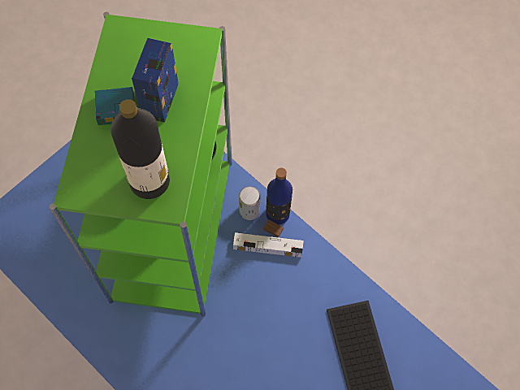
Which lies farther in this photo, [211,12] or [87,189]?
[211,12]

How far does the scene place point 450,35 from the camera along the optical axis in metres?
3.780

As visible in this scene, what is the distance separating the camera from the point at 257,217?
2.369 meters

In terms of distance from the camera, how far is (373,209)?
3.384 m

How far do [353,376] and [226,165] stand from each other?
0.778m

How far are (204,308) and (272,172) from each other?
1.372 meters

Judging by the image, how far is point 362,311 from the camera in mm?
2233

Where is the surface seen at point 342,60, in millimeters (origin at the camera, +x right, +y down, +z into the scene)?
(411, -670, 3711)

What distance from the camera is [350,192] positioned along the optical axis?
341.8cm

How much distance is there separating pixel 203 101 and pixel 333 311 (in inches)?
33.34

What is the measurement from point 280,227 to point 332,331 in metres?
0.364

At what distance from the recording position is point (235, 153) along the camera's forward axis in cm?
349.3

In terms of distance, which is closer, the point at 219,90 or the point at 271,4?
the point at 219,90

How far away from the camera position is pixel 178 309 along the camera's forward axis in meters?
2.228

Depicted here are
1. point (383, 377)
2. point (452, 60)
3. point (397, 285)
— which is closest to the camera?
point (383, 377)

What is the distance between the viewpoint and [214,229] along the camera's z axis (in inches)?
91.88

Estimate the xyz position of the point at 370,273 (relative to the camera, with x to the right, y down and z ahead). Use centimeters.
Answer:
(48.5, 34.3, 325.9)
